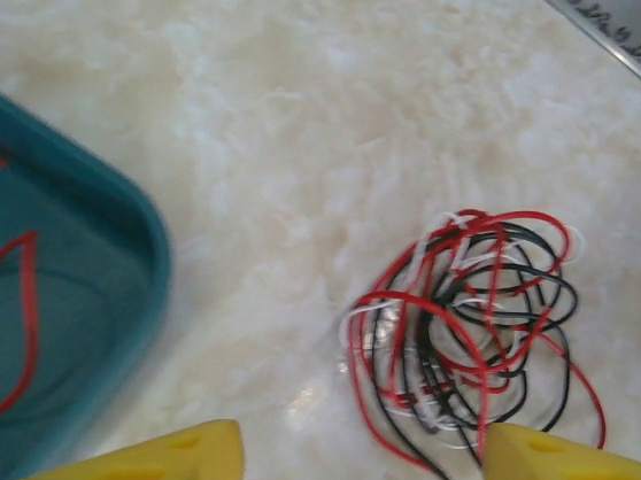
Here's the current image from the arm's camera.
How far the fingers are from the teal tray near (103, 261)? It measures 0.201 meters.
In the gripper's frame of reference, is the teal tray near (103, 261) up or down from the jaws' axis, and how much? Shift 0.023 meters down.
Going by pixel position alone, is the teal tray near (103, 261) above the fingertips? Yes.
